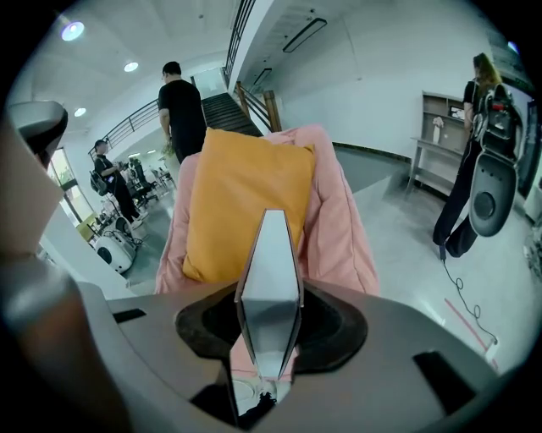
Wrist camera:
How far is the surface at (355, 270) from where the picture was taken in centimetres? -> 22.8
Okay, the surface at (330, 114) versus the surface at (233, 213): which one's closer to the camera? -> surface at (233, 213)
Taking 69 centimeters as the threshold, is the surface at (351, 109) beyond it from the camera? Return a boolean. -> True
What's the distance from my viewpoint to the surface at (365, 206) in centimetres? -> 103.5
